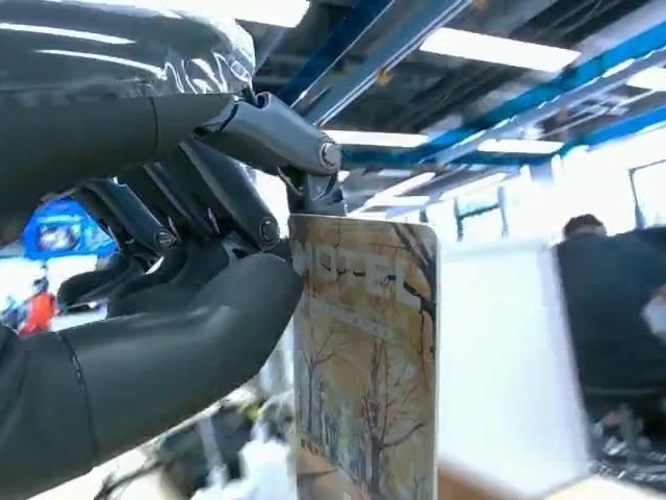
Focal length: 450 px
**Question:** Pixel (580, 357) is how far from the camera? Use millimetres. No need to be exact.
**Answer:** Looks like 1711mm.

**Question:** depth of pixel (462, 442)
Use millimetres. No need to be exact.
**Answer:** About 395mm from the camera.

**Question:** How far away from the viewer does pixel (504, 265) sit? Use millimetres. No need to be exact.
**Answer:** The camera is 447mm from pixel (504, 265).

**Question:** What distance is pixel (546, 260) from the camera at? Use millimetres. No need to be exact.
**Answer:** Approximately 474mm.

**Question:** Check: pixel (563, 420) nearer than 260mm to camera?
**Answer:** No.

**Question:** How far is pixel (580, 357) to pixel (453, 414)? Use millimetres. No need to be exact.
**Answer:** Best guess: 1565mm.

